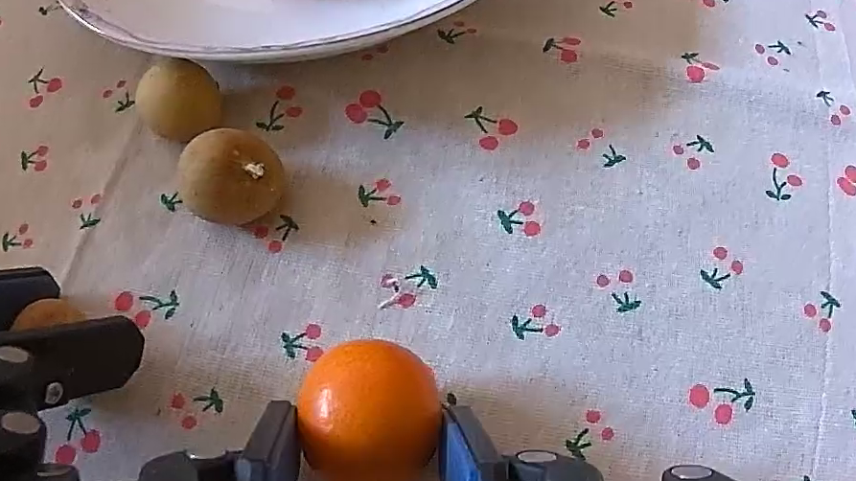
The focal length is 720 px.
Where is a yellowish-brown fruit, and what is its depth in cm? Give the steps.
Pixel: (228, 171)
Edges: (177, 176), (286, 176)
Apparent span = 286 - 177 = 109 px
True span ≈ 3.0 cm
Depth = focal length · true span / apparent span = 720 · 3.0 / 109 = 19.8 cm
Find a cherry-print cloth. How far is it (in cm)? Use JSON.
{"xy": [707, 193], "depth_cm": 19.5}
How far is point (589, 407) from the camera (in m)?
0.17
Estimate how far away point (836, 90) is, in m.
0.21
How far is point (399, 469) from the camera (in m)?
0.13
